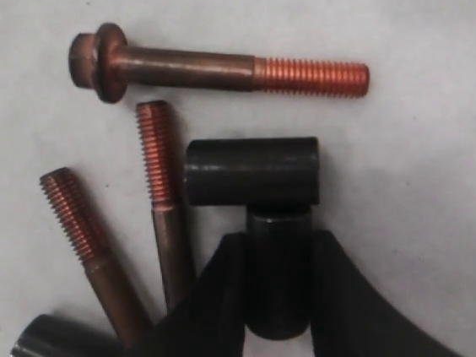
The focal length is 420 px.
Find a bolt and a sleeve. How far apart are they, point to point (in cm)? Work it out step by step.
Bolt: at (220, 70), depth ≈ 10.5 cm
Sleeve: at (278, 276), depth ≈ 10.1 cm
Difference across the image ≈ 5.2 cm
Depth difference = 10.5 − 10.1 = 0.4 cm
Distance = √(difference across the image² + depth difference²) = √(5.2² + 0.4²) = 5.2 cm
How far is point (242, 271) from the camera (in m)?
0.101
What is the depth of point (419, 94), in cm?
11.1
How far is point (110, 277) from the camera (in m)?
0.117
